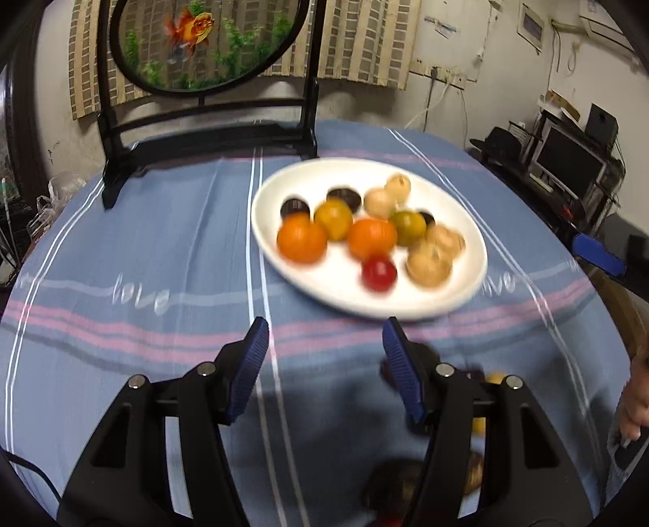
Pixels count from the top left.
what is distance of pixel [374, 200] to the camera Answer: 280 millimeters.
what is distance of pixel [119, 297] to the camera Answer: 170 millimeters.
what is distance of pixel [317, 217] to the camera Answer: 236 millimeters.
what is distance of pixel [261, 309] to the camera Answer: 191 millimeters.
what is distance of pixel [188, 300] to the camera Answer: 186 millimeters.
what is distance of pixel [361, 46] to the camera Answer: 620 millimeters.
